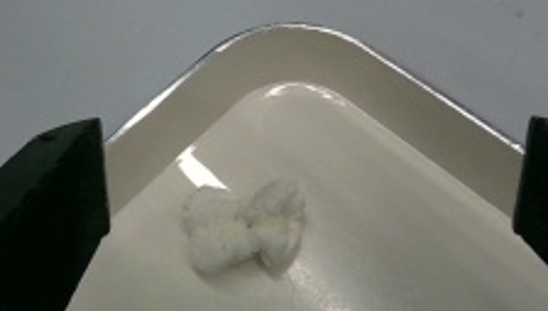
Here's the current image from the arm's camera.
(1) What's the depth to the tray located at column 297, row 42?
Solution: Roughly 14.3 cm from the viewpoint.
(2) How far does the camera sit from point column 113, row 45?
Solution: Point column 113, row 45 sits about 16.6 cm away.
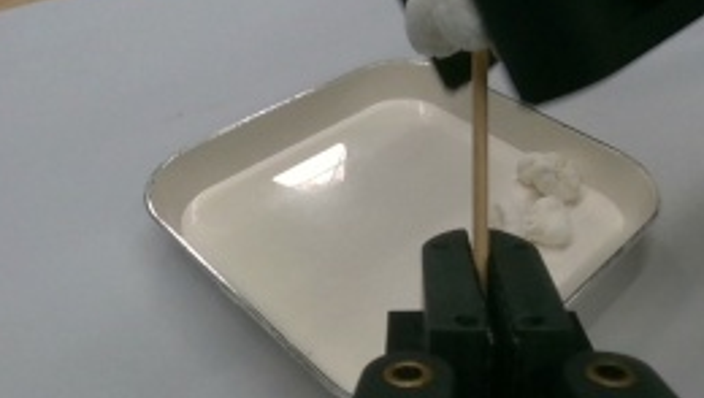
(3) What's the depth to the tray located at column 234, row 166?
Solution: Roughly 24.9 cm from the viewpoint.
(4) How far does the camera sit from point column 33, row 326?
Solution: Point column 33, row 326 sits about 19.7 cm away.
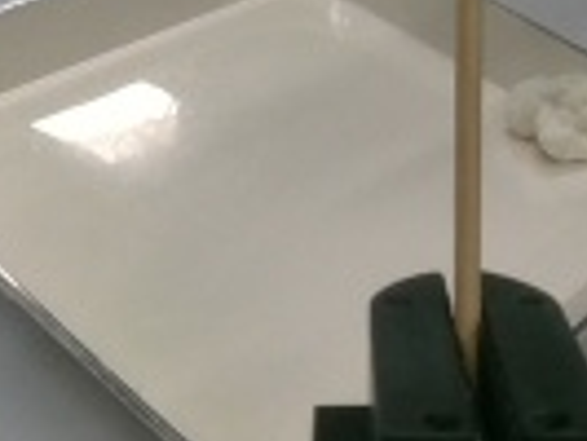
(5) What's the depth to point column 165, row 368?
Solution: Roughly 17.4 cm from the viewpoint.
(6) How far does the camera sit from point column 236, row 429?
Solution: Point column 236, row 429 sits about 16.5 cm away.
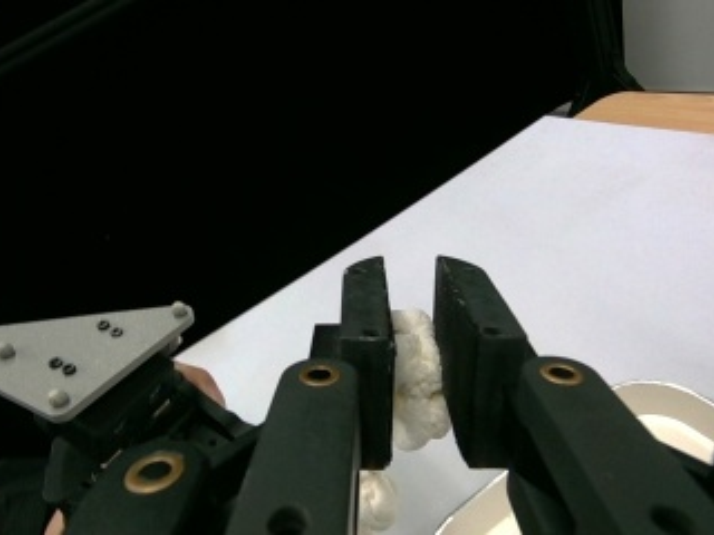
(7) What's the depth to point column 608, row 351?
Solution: Roughly 27.8 cm from the viewpoint.
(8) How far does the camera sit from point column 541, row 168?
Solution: Point column 541, row 168 sits about 47.7 cm away.
